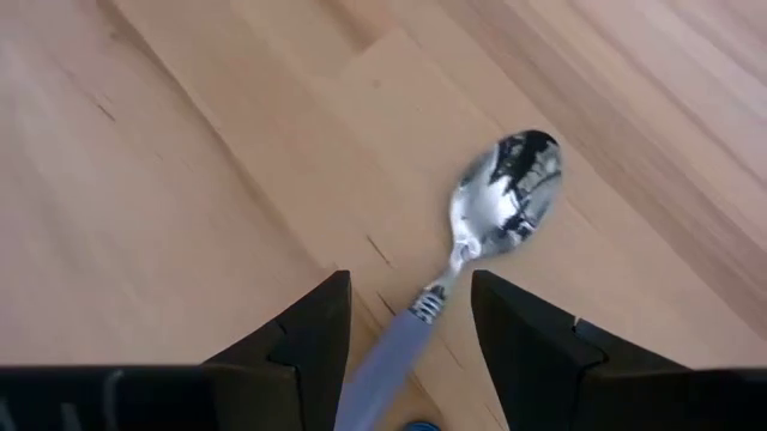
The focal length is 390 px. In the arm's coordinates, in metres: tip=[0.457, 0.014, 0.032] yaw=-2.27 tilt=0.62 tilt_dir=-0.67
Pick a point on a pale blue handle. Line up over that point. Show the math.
Pale blue handle: at (390, 353)
Going straight down, the gripper lands at: (411, 293)
Error right in the image ≈ -0.008 m
Error up in the image ≈ -0.021 m
Image right, in the arm's axes = (cos(yaw), sin(yaw)) = (cos(-2.27), sin(-2.27)) = (-0.644, -0.765)
Image up, in the arm's axes = (-sin(yaw), cos(yaw)) = (0.765, -0.644)
Move = error right × image right + error up × image up = -0.008 × (-0.644, -0.765) + (-0.021) × (0.765, -0.644) = (-0.011, 0.020) m
New position = tip + move = (0.457, 0.014) + (-0.011, 0.020) = (0.446, 0.034) m
Distance to move = √((-0.011)² + 0.020²) = 0.023 m
Already lined up (within 0.02 m)? 0.023 ≥ 0.02, so no
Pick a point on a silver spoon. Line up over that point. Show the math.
Silver spoon: at (506, 201)
Going straight down, the gripper lands at: (411, 293)
Error right in the image ≈ 0.033 m
Error up in the image ≈ 0.030 m
Image right, in the arm's axes = (cos(yaw), sin(yaw)) = (cos(-2.27), sin(-2.27)) = (-0.644, -0.765)
Image up, in the arm's axes = (-sin(yaw), cos(yaw)) = (0.765, -0.644)
Move = error right × image right + error up × image up = 0.033 × (-0.644, -0.765) + 0.030 × (0.765, -0.644) = (0.002, -0.045) m
New position = tip + move = (0.457, 0.014) + (0.002, -0.045) = (0.459, -0.031) m
Distance to move = √(0.002² + (-0.045)²) = 0.045 m
Already lined up (within 0.02 m)? 0.045 ≥ 0.02, so no
